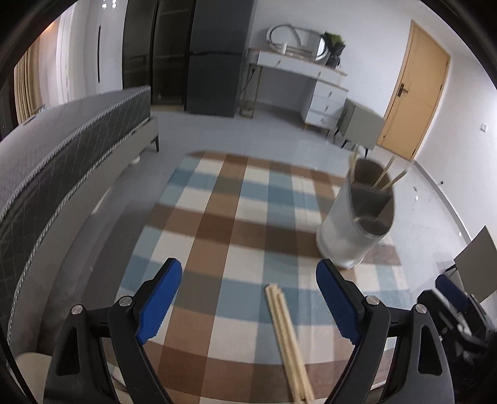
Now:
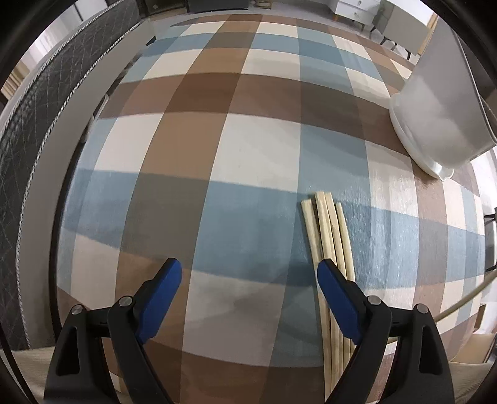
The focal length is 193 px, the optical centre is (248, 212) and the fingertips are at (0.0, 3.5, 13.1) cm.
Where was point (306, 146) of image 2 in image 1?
[266, 262]
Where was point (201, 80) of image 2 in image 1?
[213, 220]
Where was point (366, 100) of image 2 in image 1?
[302, 231]
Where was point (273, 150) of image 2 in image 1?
[251, 265]
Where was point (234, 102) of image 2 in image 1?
[232, 239]
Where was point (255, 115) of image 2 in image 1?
[242, 246]
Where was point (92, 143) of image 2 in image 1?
[146, 241]
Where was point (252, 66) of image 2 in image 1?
[241, 213]
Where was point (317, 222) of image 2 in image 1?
[271, 297]
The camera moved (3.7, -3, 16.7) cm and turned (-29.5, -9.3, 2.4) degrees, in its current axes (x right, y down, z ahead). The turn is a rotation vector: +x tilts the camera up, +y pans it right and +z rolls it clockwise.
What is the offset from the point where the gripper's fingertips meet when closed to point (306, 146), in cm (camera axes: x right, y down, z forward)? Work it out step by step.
Same point in image 1: (266, 262)
Lens distortion: too large to triangulate
Estimated depth ≈ 14.0 cm
Right of the camera ≈ 4.6 cm
Down from the camera ≈ -5.2 cm
Offset = (right, down, depth) - fingertips = (4.6, -5.2, 14.0) - (0.0, 3.5, 13.1) = (4.6, -8.7, 0.9) cm
Is that point where the fingertips would close? no
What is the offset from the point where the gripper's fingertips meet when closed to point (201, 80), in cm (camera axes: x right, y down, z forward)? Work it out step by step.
Same point in image 1: (213, 220)
Lens distortion: too large to triangulate
Estimated depth ≈ 16.0 cm
Right of the camera ≈ -4.8 cm
Down from the camera ≈ -13.6 cm
Offset = (right, down, depth) - fingertips = (-4.8, -13.6, 16.0) - (0.0, 3.5, 13.1) = (-4.8, -17.1, 2.9) cm
Is that point where the fingertips would close? no
